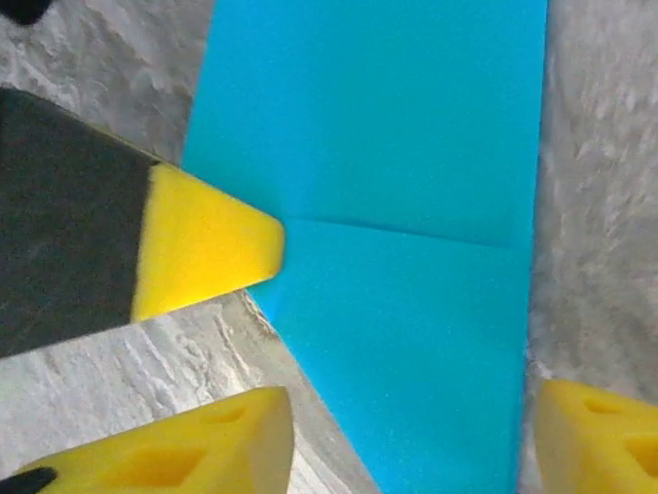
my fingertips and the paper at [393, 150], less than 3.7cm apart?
no
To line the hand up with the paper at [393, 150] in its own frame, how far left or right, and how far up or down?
left: 0.5cm; up: 2.6cm
